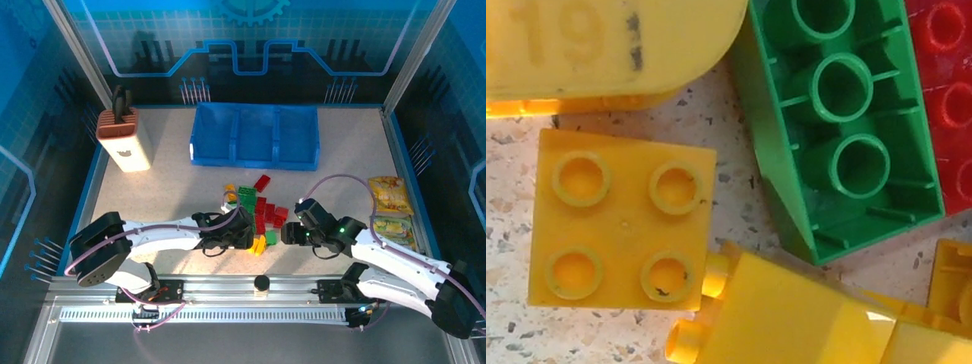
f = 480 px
Quick one: depth of pixel 845,179 (cm)? Format: JSON
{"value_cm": 10.0}
For this image, determine the depth of the upturned green brick at 844,95. I need it in cm. Format: JSON
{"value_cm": 9.8}
depth from camera for pixel 839,334
I need it in cm. Format: JSON
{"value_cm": 8.7}
Give me the range from the camera to the flat yellow square at 620,231. I need it in cm. Format: JSON
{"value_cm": 8.6}
Tell me the distance between the camera and the yellow brick at 782,354. I need it in cm. Format: JSON
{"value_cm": 8.9}
